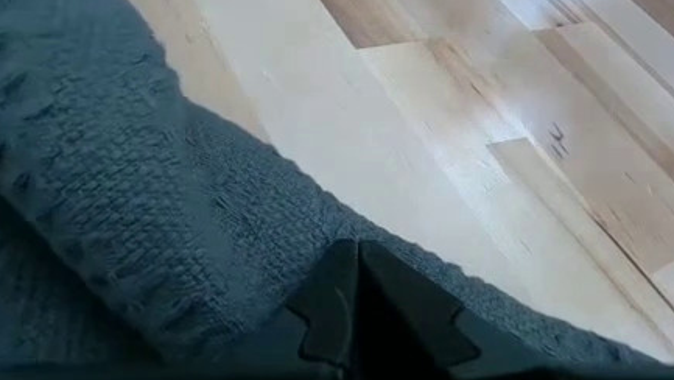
<question>Looking at this photo, is the point at x=430, y=296 or the point at x=266, y=239 farther from where the picture was taken? Use a full sentence.</question>
<answer>Comparing the point at x=266, y=239 and the point at x=430, y=296, the more distant object is the point at x=266, y=239.</answer>
<question>how far apart the towel located at x=232, y=285 and the point at x=288, y=318
In meters, please. Use a full sentence.</question>
<answer>Taking depth into account, the towel located at x=232, y=285 and the point at x=288, y=318 are 0.033 m apart.</answer>
<question>Give me the depth of the towel located at x=232, y=285. In meters, please. Use a full sentence.</question>
<answer>The towel located at x=232, y=285 lies at roughly 0.099 m from the camera.</answer>
<question>The point at x=30, y=257 — depth (meters)? Use a full sentence.</question>
<answer>The estimated depth of the point at x=30, y=257 from the camera is 0.105 m.</answer>
<question>Compare the depth of the point at x=288, y=318 and the point at x=161, y=288; which is closer to the camera? Use a full sentence.</question>
<answer>From the camera's viewpoint, the closer of the point at x=288, y=318 and the point at x=161, y=288 is the point at x=288, y=318.</answer>
<question>Could you tell me how far apart the point at x=161, y=288 and the point at x=430, y=296 really are (meters)? Use a full sentence.</question>
<answer>The actual distance between the point at x=161, y=288 and the point at x=430, y=296 is close to 0.050 m.</answer>
<question>Given the point at x=70, y=290 and the point at x=424, y=287, return the one closer to the camera. Use a full sentence.</question>
<answer>Out of the point at x=70, y=290 and the point at x=424, y=287, closest to the camera is the point at x=424, y=287.</answer>
<question>What's the 3D distance the point at x=70, y=290 to the point at x=424, y=287 (meters)? Use a full sentence.</question>
<answer>Taking depth into account, the point at x=70, y=290 and the point at x=424, y=287 are 0.074 m apart.</answer>
